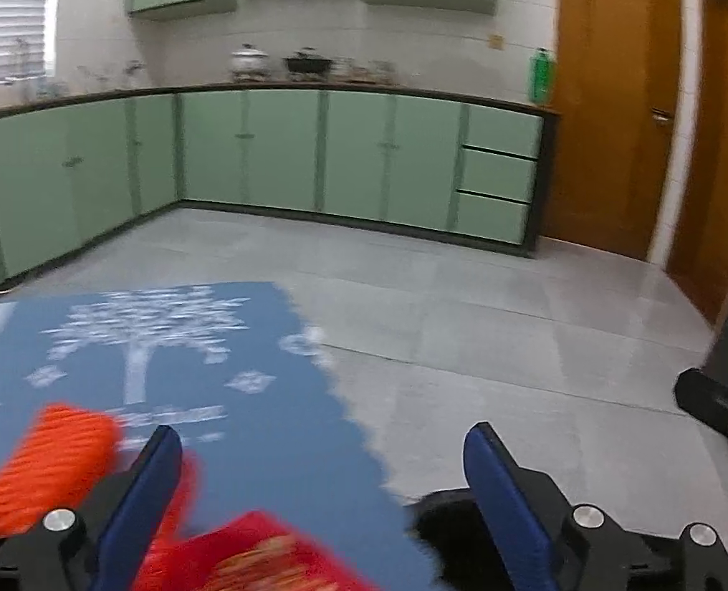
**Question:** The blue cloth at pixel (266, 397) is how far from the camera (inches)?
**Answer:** 12.9

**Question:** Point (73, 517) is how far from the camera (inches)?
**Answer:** 2.4

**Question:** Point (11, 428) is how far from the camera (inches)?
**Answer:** 9.6

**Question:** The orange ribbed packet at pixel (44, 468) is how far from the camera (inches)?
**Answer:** 7.0

